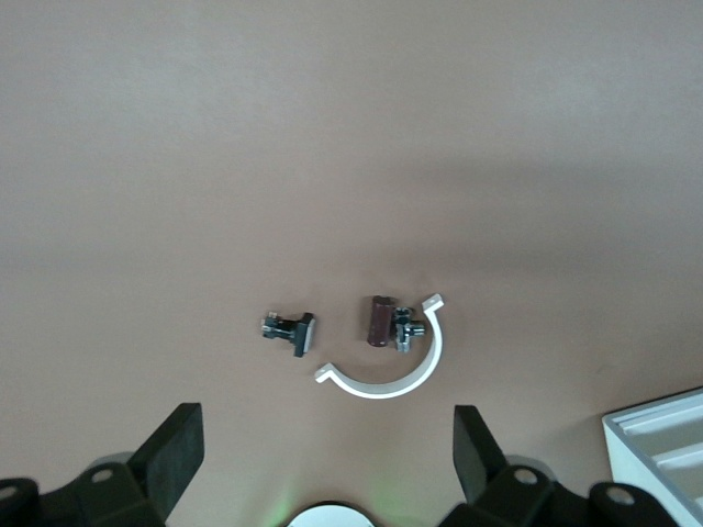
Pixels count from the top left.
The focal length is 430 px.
### Would shifting the gripper slightly leftward, as seen by the camera, bring it nearer to the white curved strip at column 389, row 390?
No.

### Turn the image a quarter turn counterclockwise. Which of the white curved strip or the brown cylinder at column 381, row 304 would then be further right?
The white curved strip.

### If this photo were flipped upside down, would the white curved strip appear above the brown cylinder at column 381, row 304?
Yes.

### Measuring the gap starting at the gripper and ending at the white curved strip, which direction would the ruler point, from the camera's view, right or left?
Right.

